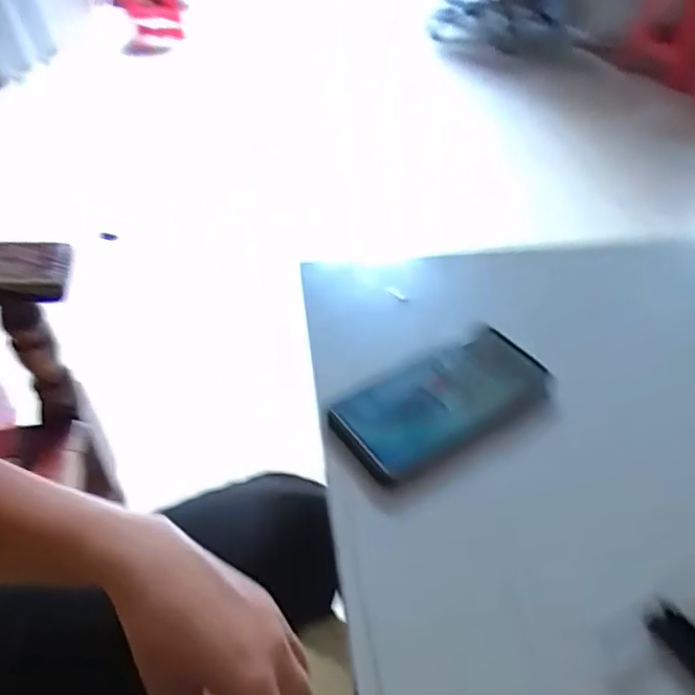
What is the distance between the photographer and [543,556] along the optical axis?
643 mm

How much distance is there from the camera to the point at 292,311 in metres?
1.745

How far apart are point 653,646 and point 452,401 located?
0.196 meters

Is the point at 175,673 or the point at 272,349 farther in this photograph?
the point at 272,349

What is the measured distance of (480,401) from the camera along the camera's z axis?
445 mm

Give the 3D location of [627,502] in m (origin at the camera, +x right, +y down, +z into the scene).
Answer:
(0.289, 0.160, 0.603)

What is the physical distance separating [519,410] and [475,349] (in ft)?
0.214

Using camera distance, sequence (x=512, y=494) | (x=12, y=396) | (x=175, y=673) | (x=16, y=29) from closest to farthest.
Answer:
1. (x=175, y=673)
2. (x=512, y=494)
3. (x=12, y=396)
4. (x=16, y=29)

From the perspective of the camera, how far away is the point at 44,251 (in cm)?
62.1

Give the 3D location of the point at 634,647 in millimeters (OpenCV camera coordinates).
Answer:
(158, 165, 322)

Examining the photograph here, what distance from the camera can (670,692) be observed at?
0.311 metres

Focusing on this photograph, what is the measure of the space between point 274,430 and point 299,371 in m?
0.326

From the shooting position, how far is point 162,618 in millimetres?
294

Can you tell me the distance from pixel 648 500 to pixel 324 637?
35.2 centimetres

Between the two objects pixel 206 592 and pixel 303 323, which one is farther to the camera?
pixel 303 323

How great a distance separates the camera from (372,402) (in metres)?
0.433

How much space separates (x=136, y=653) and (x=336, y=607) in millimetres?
269

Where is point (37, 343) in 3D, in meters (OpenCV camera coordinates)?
(-0.355, -0.004, 0.669)

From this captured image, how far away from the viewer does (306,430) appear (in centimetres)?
215.6

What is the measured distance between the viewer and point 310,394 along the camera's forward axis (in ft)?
6.653

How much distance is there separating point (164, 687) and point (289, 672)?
0.213 feet

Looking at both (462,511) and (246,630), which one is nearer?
(246,630)

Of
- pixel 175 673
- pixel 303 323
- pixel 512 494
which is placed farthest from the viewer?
pixel 303 323
